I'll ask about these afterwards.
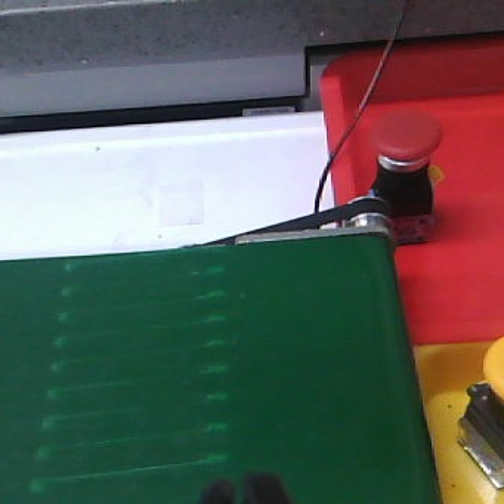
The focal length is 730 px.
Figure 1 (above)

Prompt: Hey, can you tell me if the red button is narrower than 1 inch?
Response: No

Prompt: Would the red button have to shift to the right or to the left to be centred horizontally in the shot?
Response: left

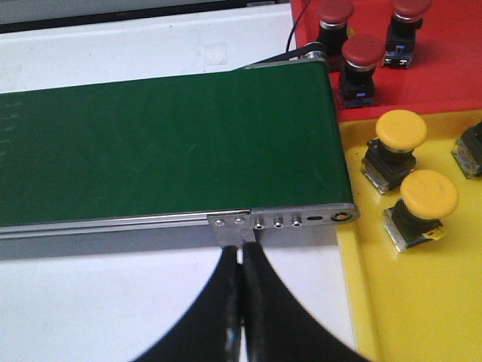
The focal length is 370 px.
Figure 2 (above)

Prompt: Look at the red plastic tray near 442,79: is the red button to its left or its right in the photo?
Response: left

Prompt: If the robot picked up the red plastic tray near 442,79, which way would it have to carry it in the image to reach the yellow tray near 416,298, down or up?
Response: down

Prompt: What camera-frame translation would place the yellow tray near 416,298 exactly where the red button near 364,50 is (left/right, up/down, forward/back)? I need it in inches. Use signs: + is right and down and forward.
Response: [-1.1, -8.3, 1.5]

